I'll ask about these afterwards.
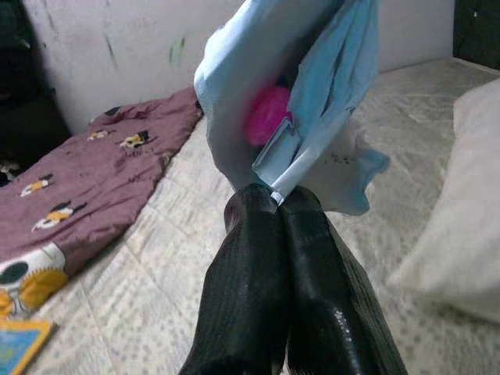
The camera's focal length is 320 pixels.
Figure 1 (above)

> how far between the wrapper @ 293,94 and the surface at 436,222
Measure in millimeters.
~337 millimeters
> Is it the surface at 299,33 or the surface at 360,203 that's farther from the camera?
the surface at 360,203
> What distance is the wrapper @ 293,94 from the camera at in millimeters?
~96 millimeters
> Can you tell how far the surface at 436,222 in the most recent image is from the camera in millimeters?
~359 millimeters
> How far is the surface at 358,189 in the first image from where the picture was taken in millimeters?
~128 millimeters
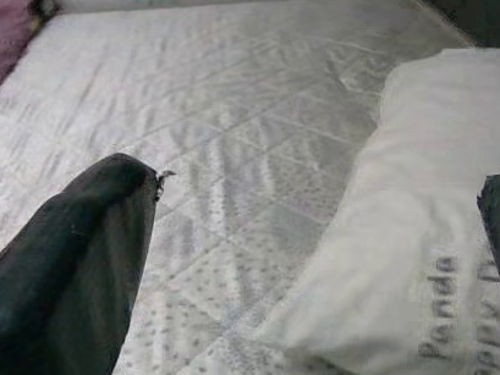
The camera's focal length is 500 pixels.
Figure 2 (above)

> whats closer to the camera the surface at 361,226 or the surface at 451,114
the surface at 361,226
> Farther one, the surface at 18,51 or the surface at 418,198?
the surface at 18,51
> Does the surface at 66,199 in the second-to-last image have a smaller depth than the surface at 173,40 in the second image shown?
yes
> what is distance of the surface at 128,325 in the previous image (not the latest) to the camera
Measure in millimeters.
~459 millimeters
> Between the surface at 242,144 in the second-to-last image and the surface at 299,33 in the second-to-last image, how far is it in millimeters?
~37 millimeters
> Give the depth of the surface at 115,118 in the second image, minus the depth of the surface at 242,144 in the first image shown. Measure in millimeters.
833 millimeters
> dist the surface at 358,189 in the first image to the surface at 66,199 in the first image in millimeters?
~977 millimeters
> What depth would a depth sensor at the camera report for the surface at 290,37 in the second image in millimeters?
~1216 millimeters
